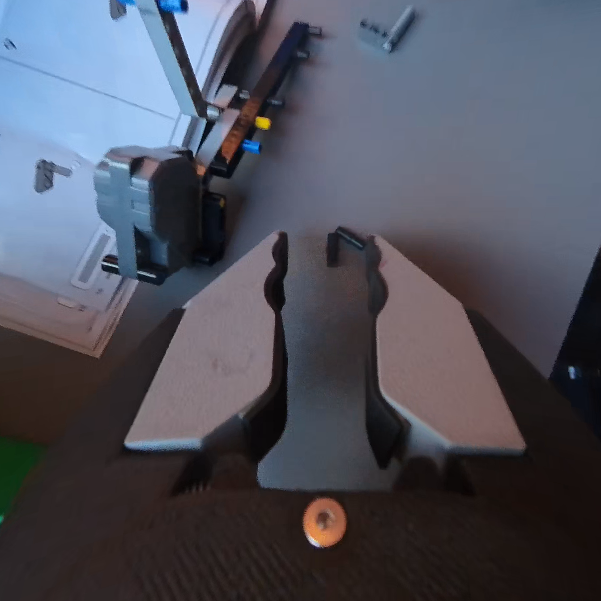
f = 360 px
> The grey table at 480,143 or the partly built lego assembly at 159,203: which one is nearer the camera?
partly built lego assembly
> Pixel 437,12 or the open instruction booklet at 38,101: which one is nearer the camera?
open instruction booklet at 38,101
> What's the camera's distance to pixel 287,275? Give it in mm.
174
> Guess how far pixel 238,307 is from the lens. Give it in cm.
10
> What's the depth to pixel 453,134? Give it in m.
0.19
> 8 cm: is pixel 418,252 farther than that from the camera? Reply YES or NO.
YES
